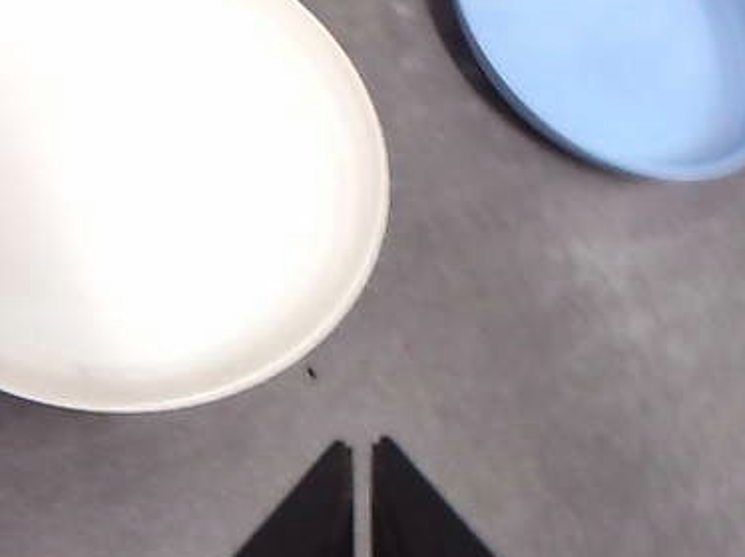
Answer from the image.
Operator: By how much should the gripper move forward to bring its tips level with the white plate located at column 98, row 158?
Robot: 23.3 cm
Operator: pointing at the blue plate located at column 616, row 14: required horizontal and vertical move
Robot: Right: 13.5 cm and up: 1.9 cm
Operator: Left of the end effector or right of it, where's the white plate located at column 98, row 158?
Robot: Left
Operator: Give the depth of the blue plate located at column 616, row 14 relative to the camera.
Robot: 48.9 cm
